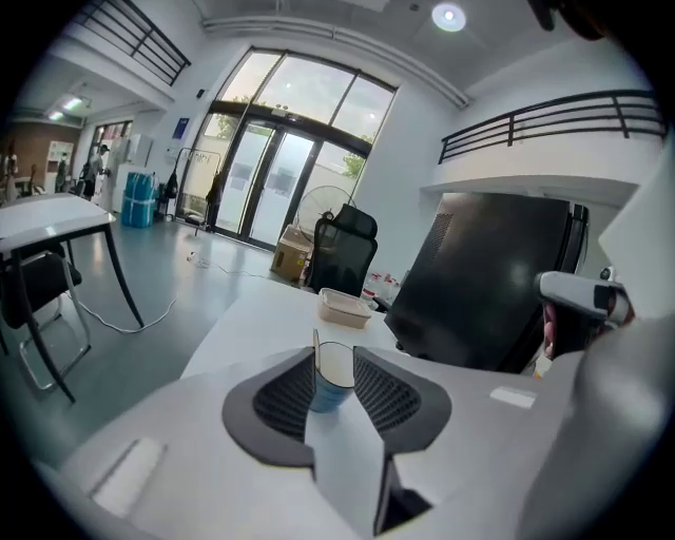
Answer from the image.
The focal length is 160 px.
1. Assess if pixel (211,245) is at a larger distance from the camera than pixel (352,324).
yes
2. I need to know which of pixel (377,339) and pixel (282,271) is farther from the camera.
pixel (282,271)
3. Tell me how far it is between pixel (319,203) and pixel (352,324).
about 8.8 feet
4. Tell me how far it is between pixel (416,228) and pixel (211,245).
about 12.6 feet
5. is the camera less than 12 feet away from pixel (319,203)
yes
